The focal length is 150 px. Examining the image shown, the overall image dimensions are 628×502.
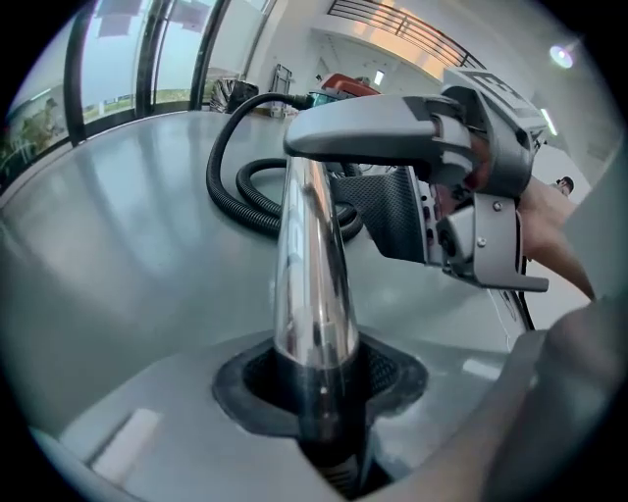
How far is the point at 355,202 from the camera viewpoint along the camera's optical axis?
0.148 m

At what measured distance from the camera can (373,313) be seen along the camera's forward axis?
10.28 inches

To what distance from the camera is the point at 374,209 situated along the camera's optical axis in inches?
5.65

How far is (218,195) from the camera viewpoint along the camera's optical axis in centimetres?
28.0

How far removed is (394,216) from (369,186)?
0.133ft

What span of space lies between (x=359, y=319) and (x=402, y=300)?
141 mm

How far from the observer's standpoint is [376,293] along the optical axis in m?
0.296

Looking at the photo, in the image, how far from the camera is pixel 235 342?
0.155 metres

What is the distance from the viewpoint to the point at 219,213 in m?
0.279

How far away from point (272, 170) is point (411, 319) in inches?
24.41

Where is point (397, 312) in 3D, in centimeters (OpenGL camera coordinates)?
(17.1, -12.6, -28.3)

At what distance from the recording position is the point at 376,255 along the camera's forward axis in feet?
1.248

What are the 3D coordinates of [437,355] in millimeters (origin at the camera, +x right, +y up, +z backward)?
(268, -229, -239)

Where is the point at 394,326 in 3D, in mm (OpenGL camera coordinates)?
(152, -145, -256)

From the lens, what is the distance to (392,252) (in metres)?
0.142

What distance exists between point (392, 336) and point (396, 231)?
21.3 centimetres
